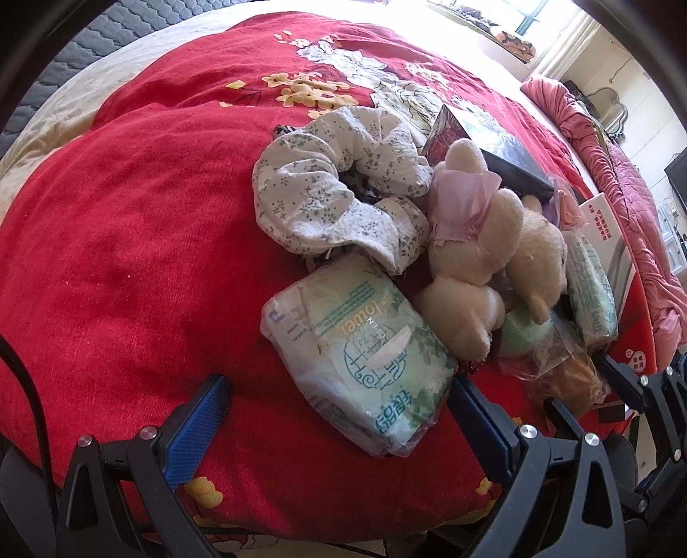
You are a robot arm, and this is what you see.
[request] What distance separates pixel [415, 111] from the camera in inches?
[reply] 8.4 in
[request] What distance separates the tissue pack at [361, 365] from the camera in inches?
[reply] 3.6 in
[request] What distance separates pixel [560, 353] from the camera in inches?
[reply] 4.5 in
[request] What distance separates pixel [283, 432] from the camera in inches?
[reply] 3.8 in
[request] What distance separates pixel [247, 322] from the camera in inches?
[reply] 4.2 in
